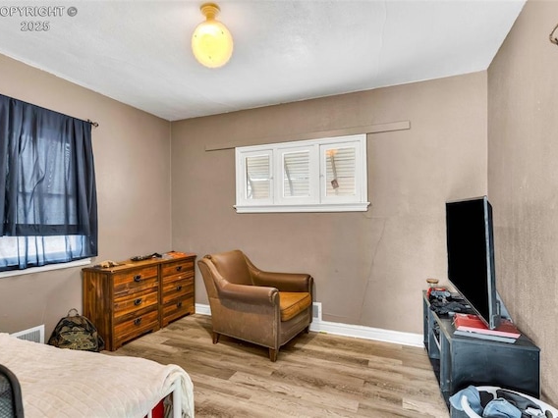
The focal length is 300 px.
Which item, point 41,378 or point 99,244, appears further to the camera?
point 99,244

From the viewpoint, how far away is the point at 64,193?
106 inches

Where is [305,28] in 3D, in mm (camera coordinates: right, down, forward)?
(181, -1271, 2108)

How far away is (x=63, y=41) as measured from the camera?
2177 millimetres

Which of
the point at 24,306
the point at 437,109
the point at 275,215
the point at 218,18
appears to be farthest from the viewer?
the point at 275,215

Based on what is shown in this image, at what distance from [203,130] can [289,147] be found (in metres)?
1.25

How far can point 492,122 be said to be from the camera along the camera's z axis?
259 centimetres

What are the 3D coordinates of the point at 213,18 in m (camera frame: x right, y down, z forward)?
(-0.42, -1.22, 1.88)

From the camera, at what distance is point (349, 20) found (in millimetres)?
2029

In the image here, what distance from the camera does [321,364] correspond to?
101 inches

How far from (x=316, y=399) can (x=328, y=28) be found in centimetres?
260

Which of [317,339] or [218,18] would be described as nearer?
[218,18]

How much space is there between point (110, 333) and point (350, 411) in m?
2.17

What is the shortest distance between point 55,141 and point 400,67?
318 centimetres

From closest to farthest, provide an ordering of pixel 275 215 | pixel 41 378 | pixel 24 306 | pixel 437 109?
pixel 41 378, pixel 24 306, pixel 437 109, pixel 275 215

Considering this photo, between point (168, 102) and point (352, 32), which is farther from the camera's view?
point (168, 102)

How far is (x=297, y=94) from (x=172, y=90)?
1333 mm

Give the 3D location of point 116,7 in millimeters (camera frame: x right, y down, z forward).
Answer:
(-1017, -1260, 1822)

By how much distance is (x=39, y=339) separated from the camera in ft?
8.22

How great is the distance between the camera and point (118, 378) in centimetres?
117

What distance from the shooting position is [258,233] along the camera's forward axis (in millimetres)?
3583

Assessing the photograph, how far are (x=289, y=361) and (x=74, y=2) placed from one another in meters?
3.03

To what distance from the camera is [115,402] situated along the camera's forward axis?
3.47 ft
